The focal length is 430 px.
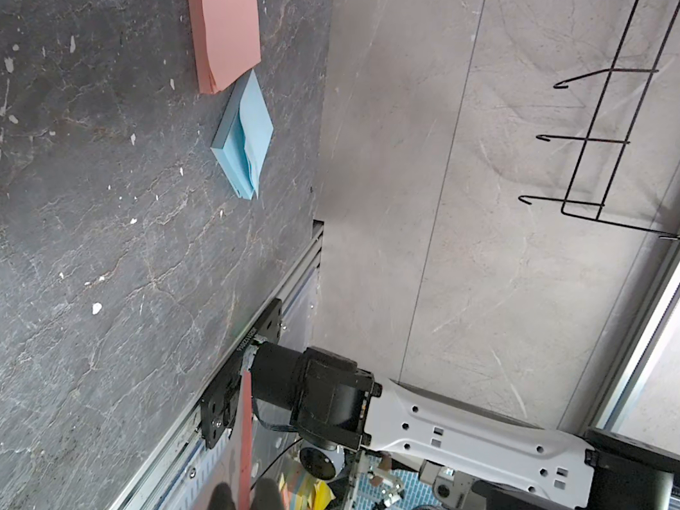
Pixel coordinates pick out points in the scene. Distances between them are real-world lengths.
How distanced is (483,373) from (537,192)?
11.64 inches

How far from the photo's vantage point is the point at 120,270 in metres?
0.245

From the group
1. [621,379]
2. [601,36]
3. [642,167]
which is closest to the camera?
[601,36]

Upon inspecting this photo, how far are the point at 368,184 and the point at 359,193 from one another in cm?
1.9

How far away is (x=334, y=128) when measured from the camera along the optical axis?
692mm

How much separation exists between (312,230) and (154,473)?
0.432 m

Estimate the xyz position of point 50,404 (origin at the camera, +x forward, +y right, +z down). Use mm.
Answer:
(205, -157, 76)

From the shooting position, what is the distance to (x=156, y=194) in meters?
0.267

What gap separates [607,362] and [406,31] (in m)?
0.532

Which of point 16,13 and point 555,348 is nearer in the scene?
point 16,13

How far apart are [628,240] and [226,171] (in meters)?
0.551

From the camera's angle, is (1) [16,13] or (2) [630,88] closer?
(1) [16,13]

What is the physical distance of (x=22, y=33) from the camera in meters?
0.156

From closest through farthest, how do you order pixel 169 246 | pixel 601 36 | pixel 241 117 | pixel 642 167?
pixel 169 246 → pixel 241 117 → pixel 601 36 → pixel 642 167

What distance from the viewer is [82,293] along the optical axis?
21.5 centimetres

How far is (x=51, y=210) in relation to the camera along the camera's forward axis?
0.185 m

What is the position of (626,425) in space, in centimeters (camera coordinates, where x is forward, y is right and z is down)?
(75.1, 41.3, 24.1)

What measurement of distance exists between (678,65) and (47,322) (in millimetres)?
679

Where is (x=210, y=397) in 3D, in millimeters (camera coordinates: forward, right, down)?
(401, -128, 130)

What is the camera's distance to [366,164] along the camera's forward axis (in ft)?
2.302

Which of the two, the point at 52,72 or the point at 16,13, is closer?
the point at 16,13

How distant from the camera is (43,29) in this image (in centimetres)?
16.5

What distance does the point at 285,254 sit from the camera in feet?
1.917
